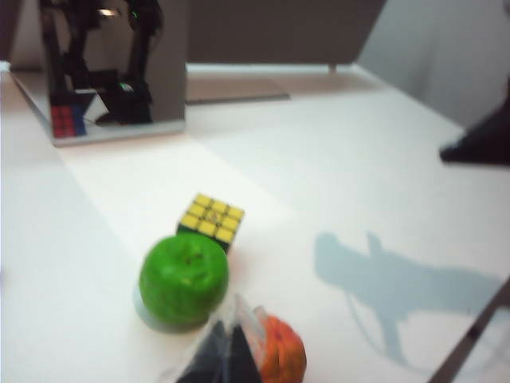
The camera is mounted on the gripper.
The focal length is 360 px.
Input: Which side of the green apple, left or right, should a spoon go if it must sit between the green apple and the fruit at pixel (284, 366) in the picture?
Output: right
Input: In image pixel coordinates, with x growing rightward, does the fruit at pixel (284, 366) have a smaller x value than the green apple?
Output: no
Input: In top-left-origin pixel coordinates, is the y of the fruit at pixel (284, 366) minus the y of the green apple positive or negative?
Output: positive
Input: If your eyes travel up the frame, which of the green apple or the fruit at pixel (284, 366) is the final one they meet?
Output: the green apple
